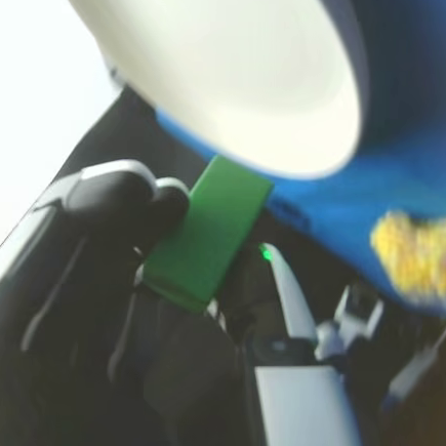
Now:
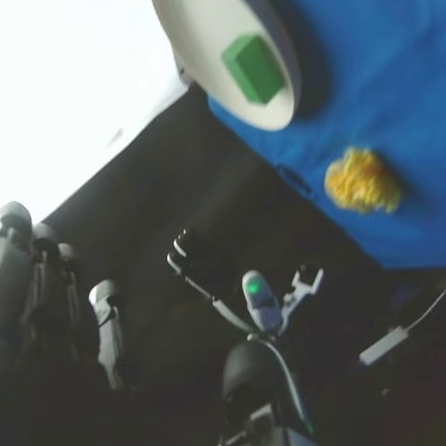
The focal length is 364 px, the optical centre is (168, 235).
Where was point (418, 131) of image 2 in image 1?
out of view
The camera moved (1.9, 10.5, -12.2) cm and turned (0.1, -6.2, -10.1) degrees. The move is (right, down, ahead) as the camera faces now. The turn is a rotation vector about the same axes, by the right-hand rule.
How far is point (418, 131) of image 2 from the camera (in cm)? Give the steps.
In image 1: out of view, so can't triangulate
Depth ≈ 21.3 cm
